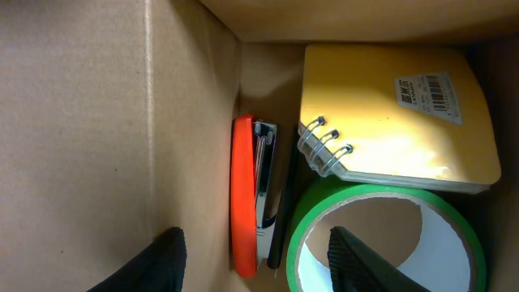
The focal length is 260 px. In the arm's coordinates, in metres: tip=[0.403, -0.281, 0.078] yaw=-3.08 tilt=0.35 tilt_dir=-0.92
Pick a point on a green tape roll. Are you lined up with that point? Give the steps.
Green tape roll: pixel (330, 194)
Going straight down, the gripper lands at: (280, 181)
Offset right in the image ≈ 0.028 m
Offset up in the image ≈ 0.007 m, after correcting for the viewing angle (in raw pixels, the point is below the landing spot)
Image right, in the arm's axes = (cos(yaw), sin(yaw)) = (cos(-3.08), sin(-3.08)) = (-0.998, -0.062)
Image up, in the arm's axes = (-sin(yaw), cos(yaw)) = (0.062, -0.998)
Move = offset right * image right + offset up * image up = 0.028 * (-0.998, -0.062) + 0.007 * (0.062, -0.998) = (-0.028, -0.009) m
Goal = tip + move = (0.403, -0.281) + (-0.028, -0.009) = (0.375, -0.290) m
Length of the move = sqrt((-0.028)^2 + (-0.009)^2) = 0.029 m
Lined up (within 0.02 m)? 0.029 >= 0.02, so no
